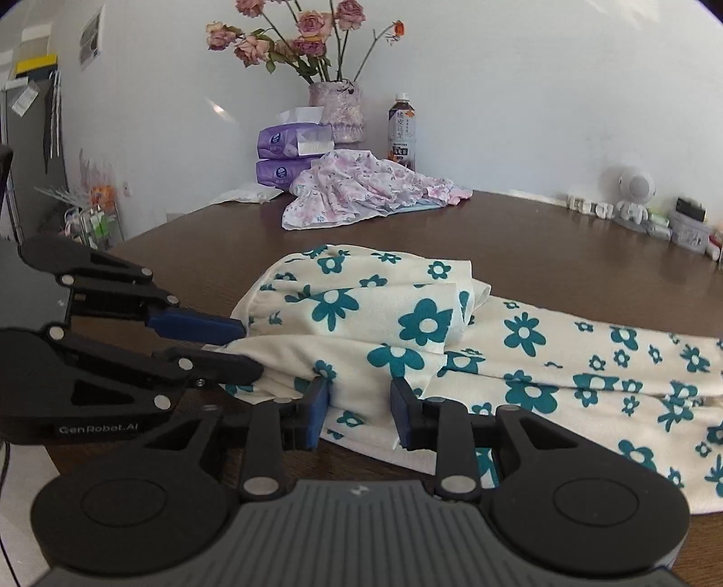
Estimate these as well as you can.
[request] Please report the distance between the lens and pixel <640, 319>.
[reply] 23.6 centimeters.
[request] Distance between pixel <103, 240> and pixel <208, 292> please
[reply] 167.2 centimeters.
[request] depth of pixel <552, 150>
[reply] 59.1 centimeters.
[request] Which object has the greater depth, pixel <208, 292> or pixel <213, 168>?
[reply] Pixel <213, 168>.
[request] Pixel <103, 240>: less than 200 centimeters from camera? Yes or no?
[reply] Yes.
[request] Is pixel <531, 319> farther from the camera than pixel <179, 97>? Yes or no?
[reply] No.
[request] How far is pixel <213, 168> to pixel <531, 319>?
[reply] 114.8 centimeters.
